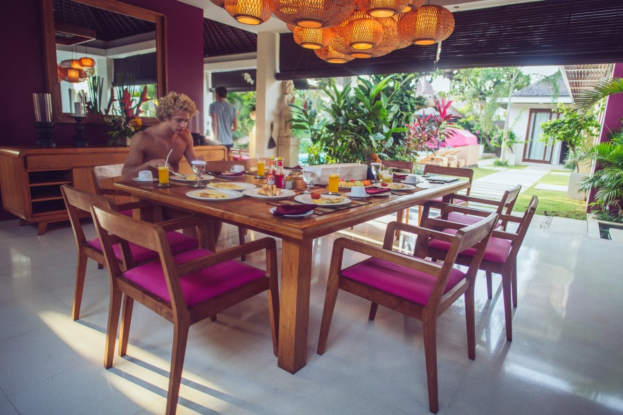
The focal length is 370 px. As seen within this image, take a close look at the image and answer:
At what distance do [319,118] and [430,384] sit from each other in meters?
6.08

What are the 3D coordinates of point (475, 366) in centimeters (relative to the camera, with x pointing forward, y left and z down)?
(174, -78, 76)

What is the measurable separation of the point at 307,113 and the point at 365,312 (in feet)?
13.9

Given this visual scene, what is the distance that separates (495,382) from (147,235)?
5.20 ft

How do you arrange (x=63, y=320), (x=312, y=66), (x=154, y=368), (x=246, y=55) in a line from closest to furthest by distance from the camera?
(x=154, y=368), (x=63, y=320), (x=312, y=66), (x=246, y=55)

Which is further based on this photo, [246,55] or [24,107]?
[246,55]

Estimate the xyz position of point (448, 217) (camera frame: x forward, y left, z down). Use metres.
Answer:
(2.79, -1.05, 0.08)

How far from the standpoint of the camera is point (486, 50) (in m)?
4.33

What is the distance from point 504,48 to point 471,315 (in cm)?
371

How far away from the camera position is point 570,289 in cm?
264

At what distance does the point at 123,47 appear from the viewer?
4199 millimetres

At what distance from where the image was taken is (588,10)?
375cm

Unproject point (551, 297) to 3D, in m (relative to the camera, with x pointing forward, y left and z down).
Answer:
(2.51, -1.65, 0.62)

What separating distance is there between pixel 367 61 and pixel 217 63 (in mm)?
4556

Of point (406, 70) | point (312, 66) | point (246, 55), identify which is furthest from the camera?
point (246, 55)

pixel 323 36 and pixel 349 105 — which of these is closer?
pixel 323 36

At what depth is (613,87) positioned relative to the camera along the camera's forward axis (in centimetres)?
408

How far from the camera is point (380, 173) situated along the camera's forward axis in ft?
8.41

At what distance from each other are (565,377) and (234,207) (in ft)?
5.64

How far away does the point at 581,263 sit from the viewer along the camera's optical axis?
10.4 feet

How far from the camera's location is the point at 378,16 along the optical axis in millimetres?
2197

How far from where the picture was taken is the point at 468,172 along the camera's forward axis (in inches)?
128

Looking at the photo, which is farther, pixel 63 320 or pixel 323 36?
pixel 323 36
